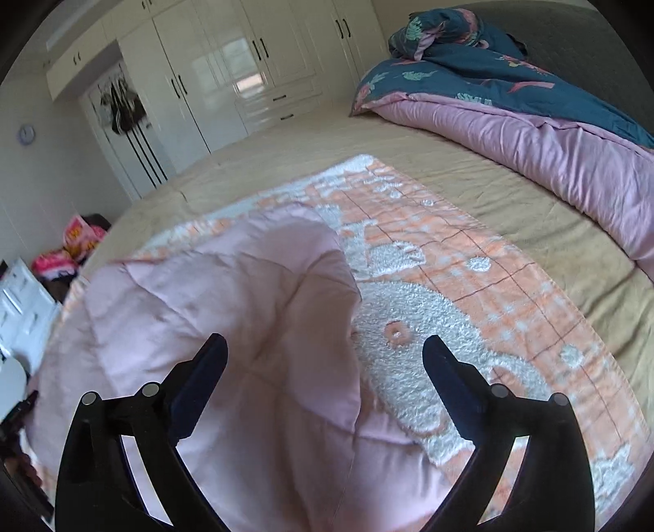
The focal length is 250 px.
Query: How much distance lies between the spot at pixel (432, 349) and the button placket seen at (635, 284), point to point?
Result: I can't find the button placket in this picture.
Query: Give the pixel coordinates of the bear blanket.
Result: (469, 295)
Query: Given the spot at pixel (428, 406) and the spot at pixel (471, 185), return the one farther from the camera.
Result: The spot at pixel (471, 185), it's more distant.
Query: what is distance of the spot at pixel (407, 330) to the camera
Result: That's 7.7 inches.
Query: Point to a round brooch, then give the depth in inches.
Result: I can't find the round brooch in this picture.
